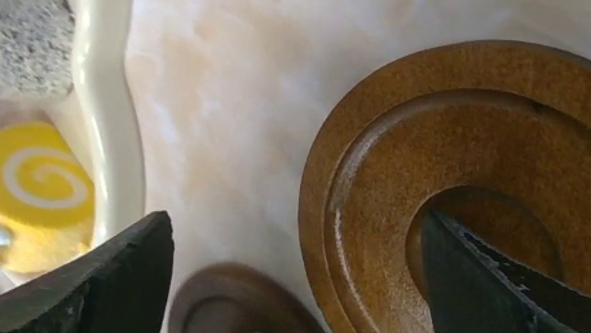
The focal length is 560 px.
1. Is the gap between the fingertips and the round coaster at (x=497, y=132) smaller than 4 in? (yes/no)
yes
